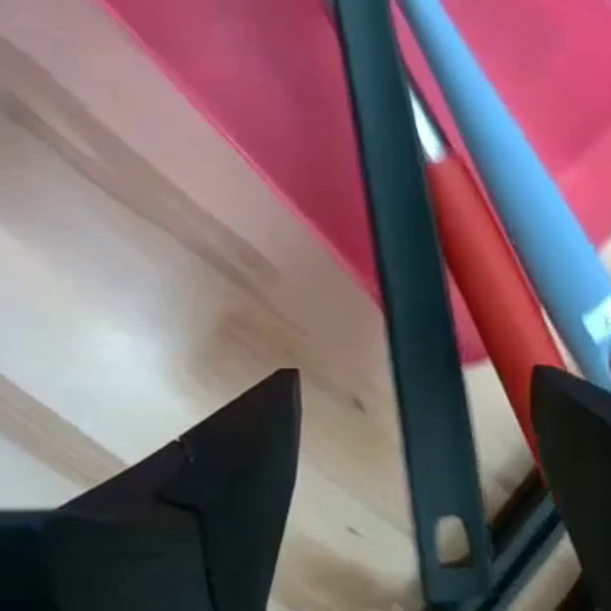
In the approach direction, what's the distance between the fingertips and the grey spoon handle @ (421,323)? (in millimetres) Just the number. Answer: 52
